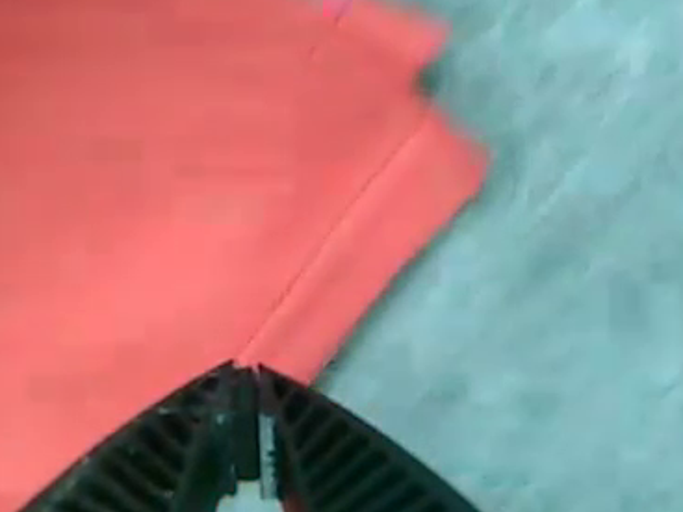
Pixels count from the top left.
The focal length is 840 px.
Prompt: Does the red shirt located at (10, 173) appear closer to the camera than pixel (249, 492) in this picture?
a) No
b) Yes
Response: b

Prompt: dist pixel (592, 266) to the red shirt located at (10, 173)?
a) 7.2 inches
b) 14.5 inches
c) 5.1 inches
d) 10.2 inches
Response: c

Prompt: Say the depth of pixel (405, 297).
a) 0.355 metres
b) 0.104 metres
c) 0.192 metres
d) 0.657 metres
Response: c

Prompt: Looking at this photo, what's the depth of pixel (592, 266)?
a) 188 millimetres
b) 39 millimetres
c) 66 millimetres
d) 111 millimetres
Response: a

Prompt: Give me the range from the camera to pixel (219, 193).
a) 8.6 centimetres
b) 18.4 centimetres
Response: b

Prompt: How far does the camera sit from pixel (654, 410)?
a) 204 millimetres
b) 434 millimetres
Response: a

